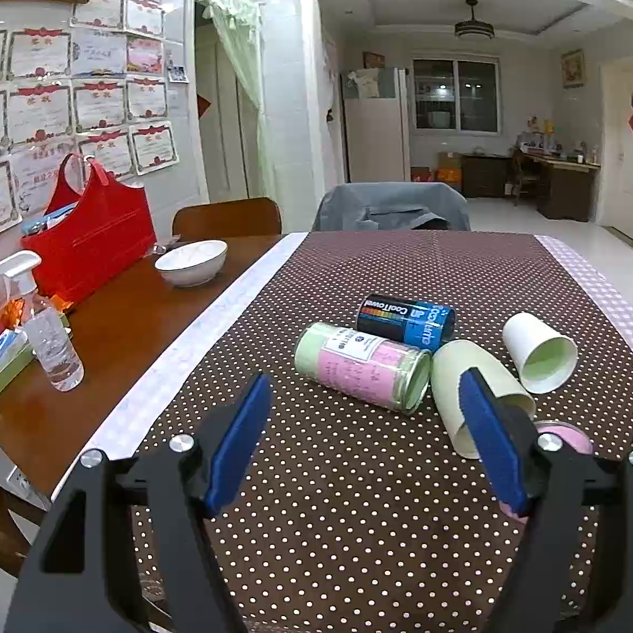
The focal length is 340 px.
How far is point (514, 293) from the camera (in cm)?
52.6
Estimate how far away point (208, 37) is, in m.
1.629
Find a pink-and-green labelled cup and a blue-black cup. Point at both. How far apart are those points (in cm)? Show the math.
Pink-and-green labelled cup: at (363, 372), depth ≈ 30.5 cm
Blue-black cup: at (407, 320), depth ≈ 37.4 cm
Difference across the image ≈ 6.5 cm
Depth difference = 37.4 - 30.5 = 6.9 cm
Straight-line distance = sqrt(difference across the image^2 + depth difference^2) = sqrt(6.5^2 + 6.9^2) = 9.5 cm
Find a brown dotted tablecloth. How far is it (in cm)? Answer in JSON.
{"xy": [350, 475], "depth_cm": 25.6}
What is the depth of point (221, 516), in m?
0.214
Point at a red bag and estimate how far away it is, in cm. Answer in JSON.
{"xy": [88, 241], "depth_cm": 63.3}
